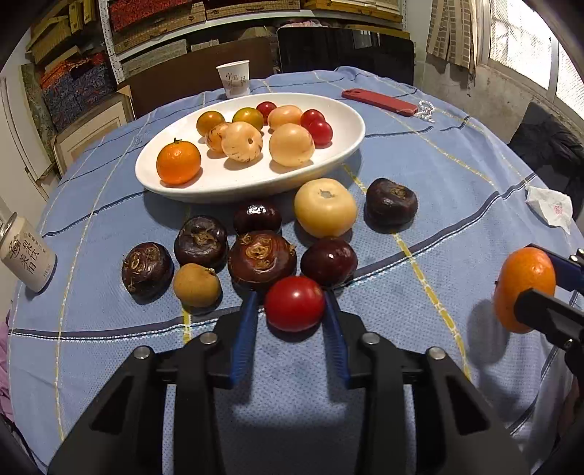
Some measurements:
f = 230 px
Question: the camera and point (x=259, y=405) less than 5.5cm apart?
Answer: No.

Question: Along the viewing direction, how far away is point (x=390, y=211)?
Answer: About 15.0cm.

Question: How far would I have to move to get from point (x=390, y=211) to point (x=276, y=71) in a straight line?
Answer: About 130.5cm.

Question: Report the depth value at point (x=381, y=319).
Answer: About 11.8cm.

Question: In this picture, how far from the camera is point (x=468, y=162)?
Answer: About 20.9cm.

